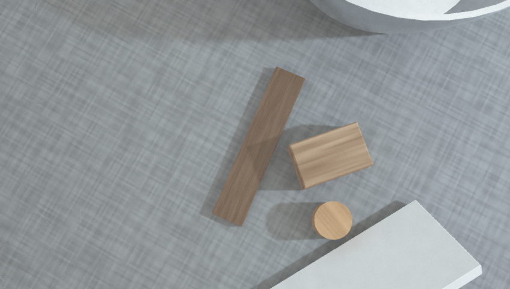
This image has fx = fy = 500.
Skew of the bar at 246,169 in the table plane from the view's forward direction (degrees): 26
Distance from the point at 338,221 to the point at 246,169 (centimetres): 8.6
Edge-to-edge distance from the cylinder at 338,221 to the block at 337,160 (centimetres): 1.5
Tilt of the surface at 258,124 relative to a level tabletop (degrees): 0
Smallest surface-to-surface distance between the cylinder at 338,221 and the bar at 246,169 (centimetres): 4.9
